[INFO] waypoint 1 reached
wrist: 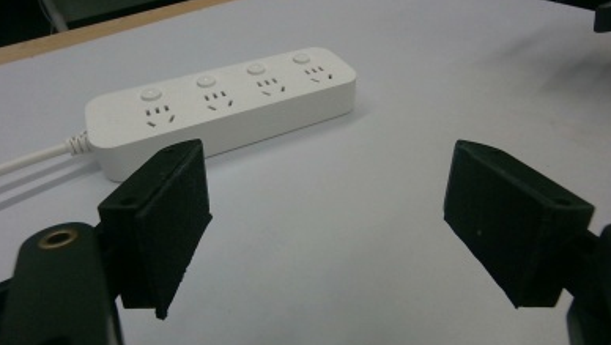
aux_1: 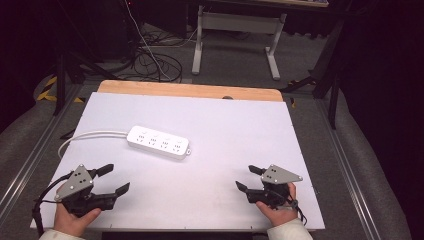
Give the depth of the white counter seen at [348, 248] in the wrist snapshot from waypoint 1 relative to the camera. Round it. 20 cm
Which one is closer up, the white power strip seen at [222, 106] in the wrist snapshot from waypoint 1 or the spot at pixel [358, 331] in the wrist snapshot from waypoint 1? the spot at pixel [358, 331] in the wrist snapshot from waypoint 1
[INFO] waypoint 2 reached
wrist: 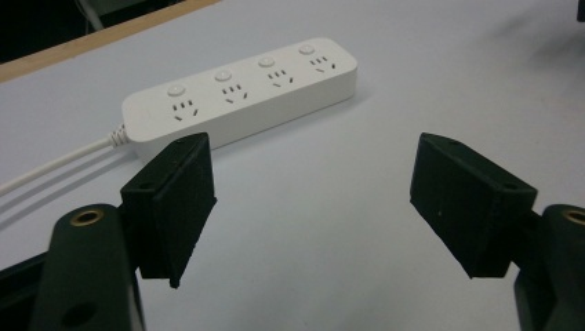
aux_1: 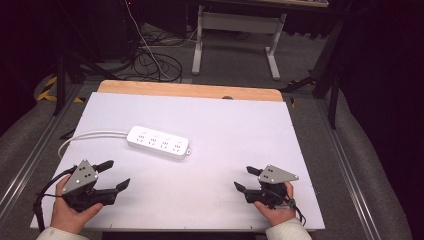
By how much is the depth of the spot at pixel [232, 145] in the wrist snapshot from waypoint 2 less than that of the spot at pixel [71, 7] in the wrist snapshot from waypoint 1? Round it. 120 cm
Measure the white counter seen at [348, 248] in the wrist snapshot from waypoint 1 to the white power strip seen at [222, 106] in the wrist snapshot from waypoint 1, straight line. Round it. 13 cm
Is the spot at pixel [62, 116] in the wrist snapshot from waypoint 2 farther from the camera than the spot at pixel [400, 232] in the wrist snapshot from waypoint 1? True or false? true
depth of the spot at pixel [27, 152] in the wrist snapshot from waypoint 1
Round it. 25 cm
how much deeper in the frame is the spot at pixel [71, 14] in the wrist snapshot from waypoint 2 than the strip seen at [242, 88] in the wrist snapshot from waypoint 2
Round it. 128 cm
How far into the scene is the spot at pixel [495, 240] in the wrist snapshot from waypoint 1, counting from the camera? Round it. 9 cm
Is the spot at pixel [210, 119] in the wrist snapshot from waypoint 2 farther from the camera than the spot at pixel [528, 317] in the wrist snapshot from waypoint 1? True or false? true
